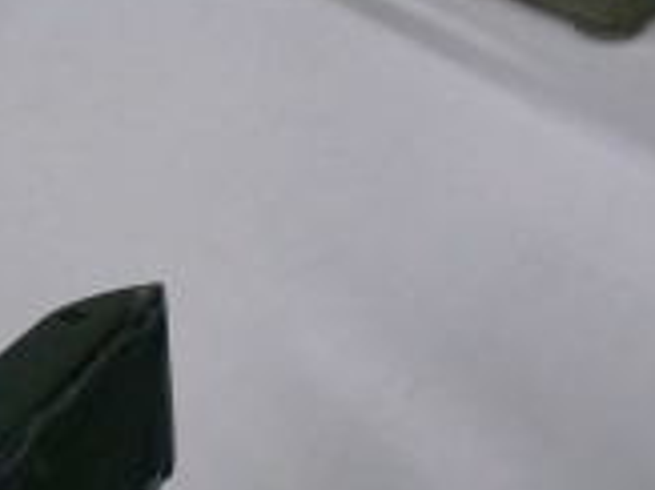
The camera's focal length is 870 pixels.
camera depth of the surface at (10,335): 18.6 centimetres
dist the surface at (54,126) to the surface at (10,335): 6.7 centimetres
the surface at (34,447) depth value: 6.8 centimetres
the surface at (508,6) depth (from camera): 23.7 centimetres
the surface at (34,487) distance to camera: 6.8 centimetres
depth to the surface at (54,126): 23.2 centimetres
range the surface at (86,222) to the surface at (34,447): 14.2 centimetres
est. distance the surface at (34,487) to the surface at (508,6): 20.2 centimetres
